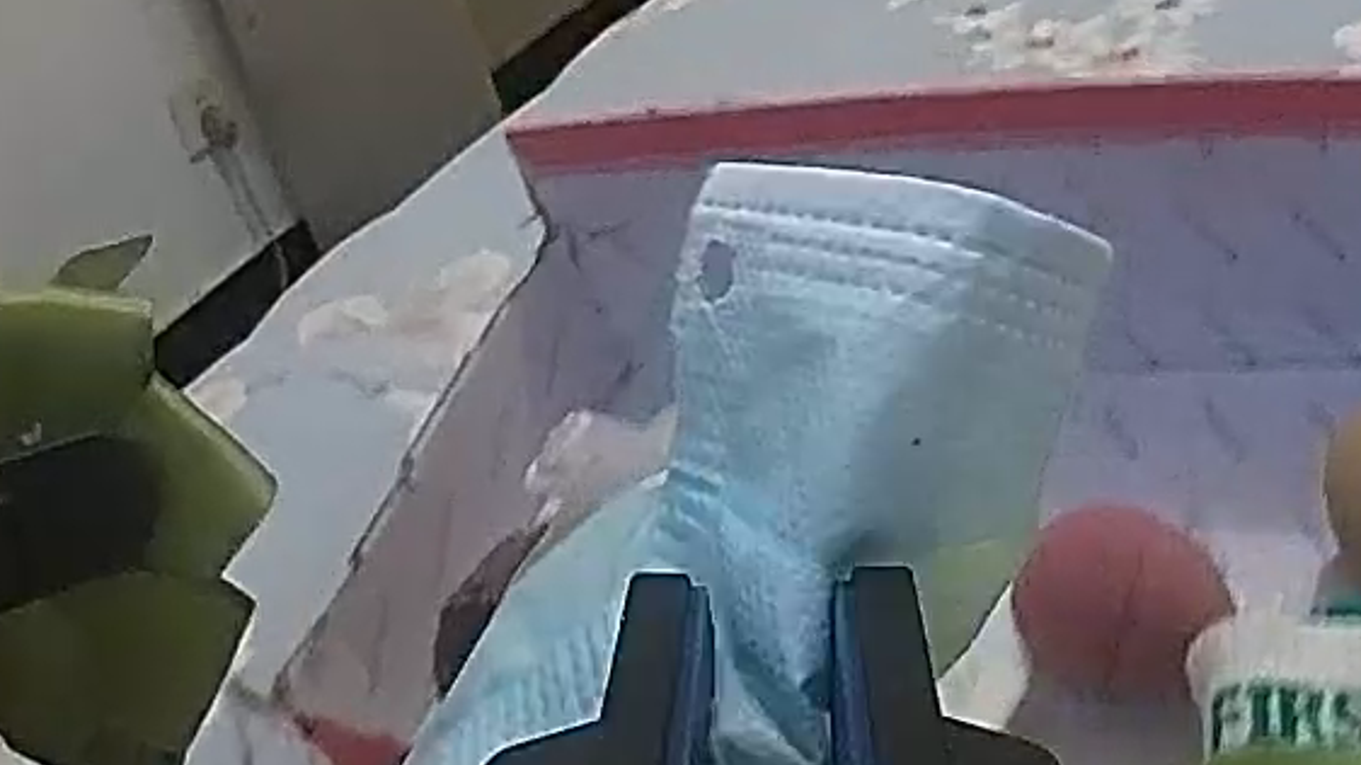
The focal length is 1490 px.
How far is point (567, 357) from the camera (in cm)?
42.1
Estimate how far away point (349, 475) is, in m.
0.443
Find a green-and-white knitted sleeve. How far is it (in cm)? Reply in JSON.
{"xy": [1335, 739], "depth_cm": 23.6}
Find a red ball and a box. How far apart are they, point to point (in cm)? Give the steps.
Red ball: pixel (1117, 589), depth ≈ 28.4 cm
Box: pixel (1032, 110), depth ≈ 34.0 cm
Offset across the image ≈ 9.9 cm
Depth offset = 34.0 − 28.4 = 5.6 cm
Straight-line distance = √(offset across the image² + depth offset²) = √(9.9² + 5.6²) = 11.4 cm
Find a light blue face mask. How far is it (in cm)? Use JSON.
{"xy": [902, 325], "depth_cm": 12.6}
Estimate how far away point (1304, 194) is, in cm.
32.7
